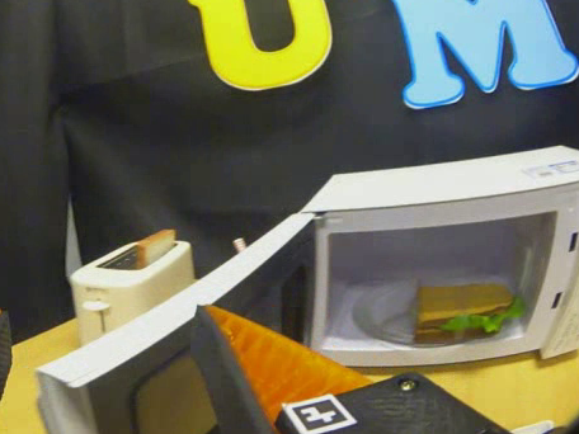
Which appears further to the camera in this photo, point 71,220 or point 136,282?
point 71,220

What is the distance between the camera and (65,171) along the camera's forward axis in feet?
3.018

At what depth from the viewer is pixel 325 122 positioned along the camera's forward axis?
743 mm

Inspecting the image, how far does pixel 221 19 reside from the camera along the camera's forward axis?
0.746m

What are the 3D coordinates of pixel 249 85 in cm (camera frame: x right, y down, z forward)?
(-6.6, -28.3, 76.2)

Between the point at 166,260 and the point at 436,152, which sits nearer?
the point at 166,260

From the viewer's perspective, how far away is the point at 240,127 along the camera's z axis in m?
0.798

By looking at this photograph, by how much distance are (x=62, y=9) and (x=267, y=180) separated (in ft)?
2.537

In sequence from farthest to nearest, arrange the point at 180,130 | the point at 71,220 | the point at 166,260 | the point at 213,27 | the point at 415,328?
the point at 71,220
the point at 180,130
the point at 213,27
the point at 166,260
the point at 415,328

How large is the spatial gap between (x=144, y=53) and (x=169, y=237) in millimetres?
511

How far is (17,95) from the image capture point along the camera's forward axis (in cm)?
78.9

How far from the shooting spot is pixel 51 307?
0.921 m

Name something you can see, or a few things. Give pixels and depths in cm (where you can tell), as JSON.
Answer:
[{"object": "sandwich", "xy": [464, 309]}, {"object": "white microwave", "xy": [546, 184]}, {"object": "white toaster", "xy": [130, 284], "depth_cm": 49.7}, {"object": "glass turntable", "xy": [380, 309]}]

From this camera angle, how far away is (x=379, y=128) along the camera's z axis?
0.714 metres

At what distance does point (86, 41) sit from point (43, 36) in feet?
0.424

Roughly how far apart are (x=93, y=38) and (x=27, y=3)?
24.3cm

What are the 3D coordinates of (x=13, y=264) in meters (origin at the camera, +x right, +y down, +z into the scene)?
(-0.626, 0.153, 0.817)

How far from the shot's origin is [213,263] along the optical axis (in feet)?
2.942
